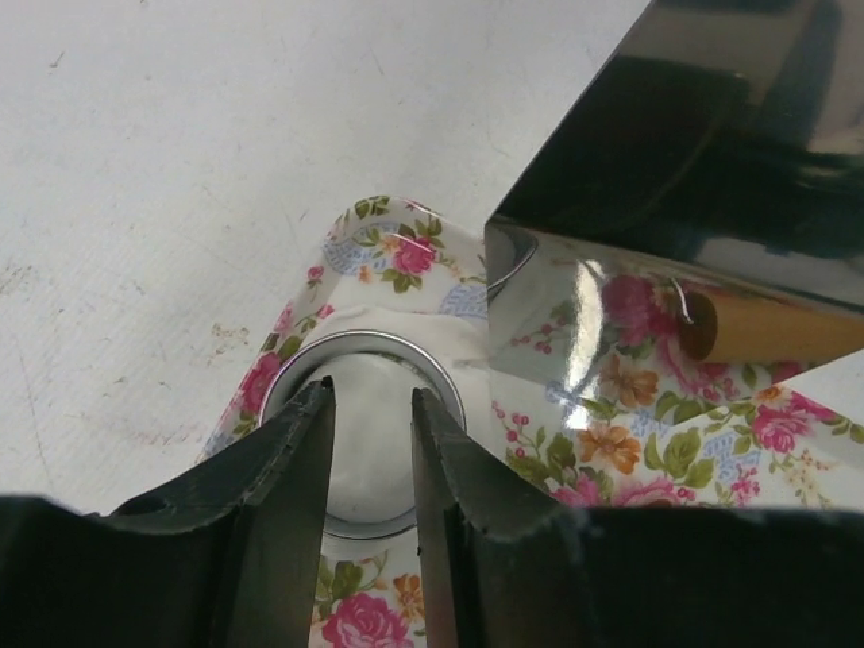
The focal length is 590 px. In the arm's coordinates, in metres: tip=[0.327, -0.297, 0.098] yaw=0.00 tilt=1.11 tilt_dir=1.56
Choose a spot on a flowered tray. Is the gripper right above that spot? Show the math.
Flowered tray: at (701, 438)
Where the gripper would land: (371, 421)
Error right in the picture ≈ 0.132 m
Error up in the picture ≈ -0.005 m
Picture right, in the arm's axes = (cos(yaw), sin(yaw)) = (cos(0.00), sin(0.00)) = (1.000, 0.000)
Picture up, in the arm's axes = (-sin(yaw), cos(yaw)) = (0.000, 1.000)
Move = error right × picture right + error up × picture up = 0.132 × (1.000, 0.000) + (-0.005) × (0.000, 1.000) = (0.132, -0.005) m
Goal = tip + move = (0.327, -0.297) + (0.132, -0.005) = (0.459, -0.302) m
Distance to move = √(0.132² + (-0.005)²) = 0.132 m
Lined up (within 0.02 m)? 0.132 ≥ 0.02, so no
